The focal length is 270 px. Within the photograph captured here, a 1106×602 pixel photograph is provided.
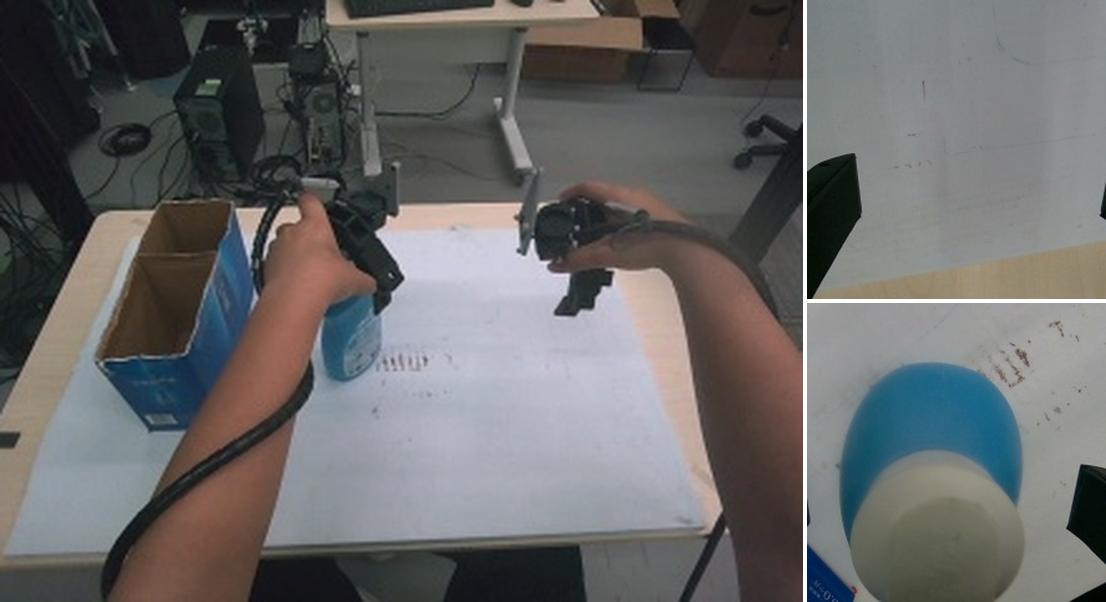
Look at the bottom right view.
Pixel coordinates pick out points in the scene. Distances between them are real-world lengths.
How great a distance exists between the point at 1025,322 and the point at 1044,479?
135mm

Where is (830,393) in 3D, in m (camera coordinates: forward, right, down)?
(0.213, -0.106, -0.050)

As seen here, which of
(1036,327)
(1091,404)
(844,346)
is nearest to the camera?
(844,346)

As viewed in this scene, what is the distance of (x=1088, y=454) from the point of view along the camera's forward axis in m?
0.261

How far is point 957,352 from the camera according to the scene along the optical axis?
221mm

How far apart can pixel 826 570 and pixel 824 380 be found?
18.0cm

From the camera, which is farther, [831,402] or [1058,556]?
[1058,556]

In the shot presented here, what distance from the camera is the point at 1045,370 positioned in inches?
9.28

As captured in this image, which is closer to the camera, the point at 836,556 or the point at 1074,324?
the point at 1074,324

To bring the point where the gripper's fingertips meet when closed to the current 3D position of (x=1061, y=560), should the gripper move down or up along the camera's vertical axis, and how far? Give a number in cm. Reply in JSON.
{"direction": "down", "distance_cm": 10.0}

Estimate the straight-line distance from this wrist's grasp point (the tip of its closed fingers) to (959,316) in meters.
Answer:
0.153

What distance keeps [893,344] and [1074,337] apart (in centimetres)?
14.4

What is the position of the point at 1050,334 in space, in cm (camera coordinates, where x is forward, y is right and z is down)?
(22.9, 7.3, -9.3)

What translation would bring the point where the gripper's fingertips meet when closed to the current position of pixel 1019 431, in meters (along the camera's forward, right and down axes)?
(0.132, 0.063, -0.025)

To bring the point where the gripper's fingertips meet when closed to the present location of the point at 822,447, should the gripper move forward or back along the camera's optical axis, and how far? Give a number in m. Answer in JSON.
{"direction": "forward", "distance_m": 0.109}

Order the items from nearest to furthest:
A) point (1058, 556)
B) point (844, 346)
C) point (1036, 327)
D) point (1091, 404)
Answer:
point (844, 346) < point (1036, 327) < point (1091, 404) < point (1058, 556)

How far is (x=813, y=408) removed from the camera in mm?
213

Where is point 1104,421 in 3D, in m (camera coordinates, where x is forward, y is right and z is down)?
(0.255, 0.124, -0.026)

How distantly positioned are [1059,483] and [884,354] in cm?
19.1

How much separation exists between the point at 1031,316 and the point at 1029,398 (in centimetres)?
6.3

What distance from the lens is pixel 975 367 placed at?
0.226 m

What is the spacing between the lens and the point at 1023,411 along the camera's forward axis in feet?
0.794

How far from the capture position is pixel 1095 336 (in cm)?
23.5

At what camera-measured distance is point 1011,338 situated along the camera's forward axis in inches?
8.85

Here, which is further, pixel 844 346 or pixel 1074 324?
pixel 1074 324

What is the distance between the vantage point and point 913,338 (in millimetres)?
213

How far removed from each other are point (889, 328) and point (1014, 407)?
0.121 m
